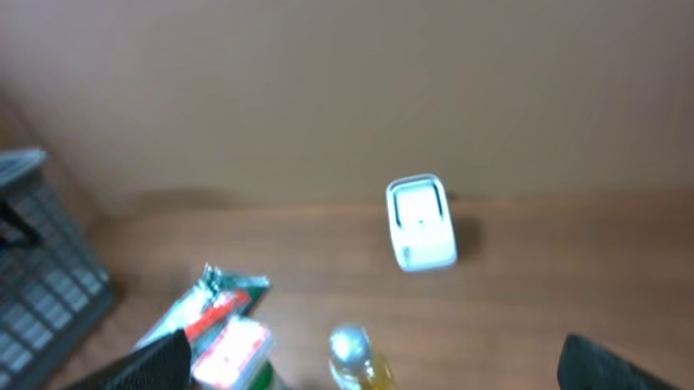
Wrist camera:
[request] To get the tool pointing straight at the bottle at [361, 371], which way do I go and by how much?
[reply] Aiming the tool tip at the bottle at [361, 371] without moving forward requires 12 millimetres to the left and 176 millimetres down.
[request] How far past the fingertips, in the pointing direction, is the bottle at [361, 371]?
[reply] In the pointing direction, the distance still to close between the jaws and the bottle at [361, 371] is 157 millimetres.
